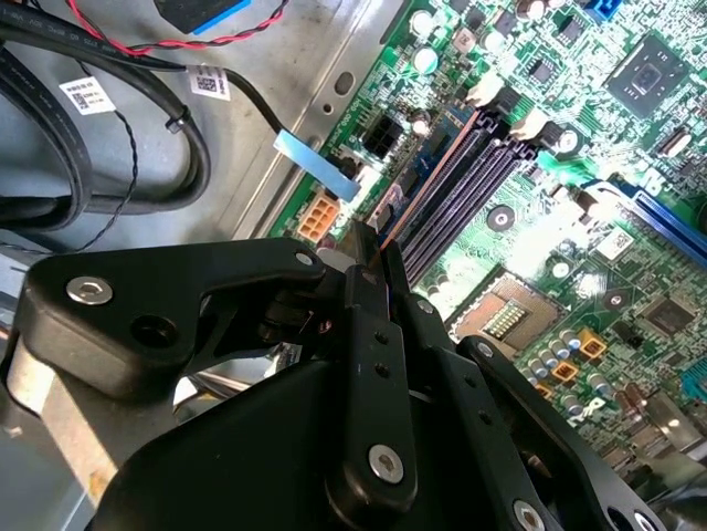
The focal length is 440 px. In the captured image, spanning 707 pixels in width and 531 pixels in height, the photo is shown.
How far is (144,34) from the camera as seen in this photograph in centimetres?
16.2

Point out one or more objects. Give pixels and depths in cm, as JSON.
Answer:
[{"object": "ram", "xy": [419, 174], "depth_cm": 17.2}]

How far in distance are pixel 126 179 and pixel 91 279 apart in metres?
0.14

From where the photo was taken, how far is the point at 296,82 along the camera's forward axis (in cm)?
17.5

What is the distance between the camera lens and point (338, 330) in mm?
103

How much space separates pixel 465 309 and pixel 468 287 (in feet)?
0.04

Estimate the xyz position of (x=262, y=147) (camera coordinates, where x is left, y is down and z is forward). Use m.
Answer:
(0.039, -0.051, 0.188)

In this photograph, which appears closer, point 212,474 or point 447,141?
point 212,474

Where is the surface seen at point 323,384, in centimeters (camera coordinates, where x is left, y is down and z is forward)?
(0.5, 2.2, 8.2)

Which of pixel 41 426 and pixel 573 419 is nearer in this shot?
pixel 41 426

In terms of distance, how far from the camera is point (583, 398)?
240 millimetres

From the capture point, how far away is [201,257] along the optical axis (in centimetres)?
9.0

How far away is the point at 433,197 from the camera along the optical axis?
180 millimetres

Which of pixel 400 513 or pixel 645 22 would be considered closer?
pixel 400 513

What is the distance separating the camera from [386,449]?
6.5 centimetres

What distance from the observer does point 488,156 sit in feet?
0.56

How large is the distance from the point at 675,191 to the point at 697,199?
0.44 inches

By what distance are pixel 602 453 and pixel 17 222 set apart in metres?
0.32
